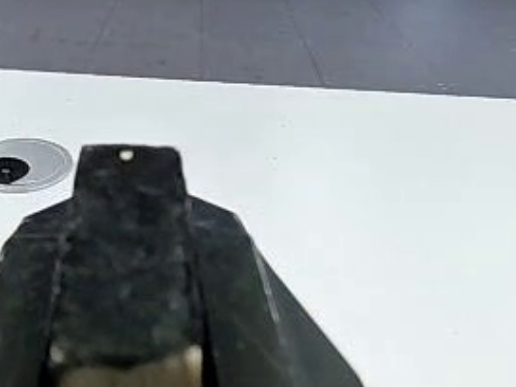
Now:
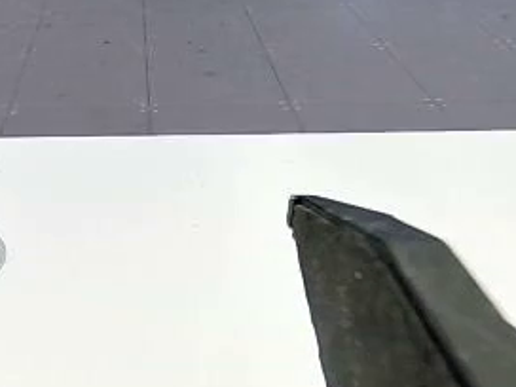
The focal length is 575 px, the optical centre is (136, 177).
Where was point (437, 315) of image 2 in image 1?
on the gripper
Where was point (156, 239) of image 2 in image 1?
[230, 160]
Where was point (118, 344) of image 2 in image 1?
hidden
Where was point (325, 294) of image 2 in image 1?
on the gripper
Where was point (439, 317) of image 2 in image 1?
on the gripper
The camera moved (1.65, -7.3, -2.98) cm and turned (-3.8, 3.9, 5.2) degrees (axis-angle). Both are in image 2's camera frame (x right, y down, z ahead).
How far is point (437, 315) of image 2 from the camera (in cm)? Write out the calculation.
Match in image 1: it moves with the camera, so can't triangulate
Estimated depth ≈ 6.0 cm
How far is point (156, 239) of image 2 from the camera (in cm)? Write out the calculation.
Match in image 1: (230, 160)
Lens distortion: small
With the camera's turn undone = (230, 160) rotated by (3.8, -3.9, -5.2) degrees = (187, 115)
Parallax in y = 115 − 239 = -124 px
Pixels from centre = 115 − 177 = -62 px
Depth = (focal length × move down − pixels from centre × move ahead) ÷ parallax = (575 × (-7.3) − (-62) × (-2.98)) ÷ (-124) = (-4197.5 − 184.76) ÷ (-124) = -4382.26 ÷ (-124) = 35.3 cm
